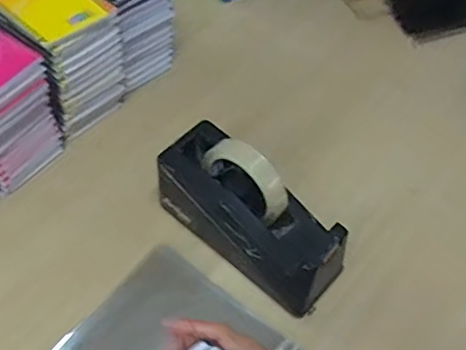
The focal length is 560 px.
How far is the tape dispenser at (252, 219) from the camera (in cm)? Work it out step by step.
Edge pixels: (169, 145), (333, 282)
Real span ≈ 21.5 cm
Span in the image = √((333 - 169)² + (282 - 145)²) = 214 px
Distance = focal length · real span / span in the image = 560 · 21.5 / 214 = 56.3 cm
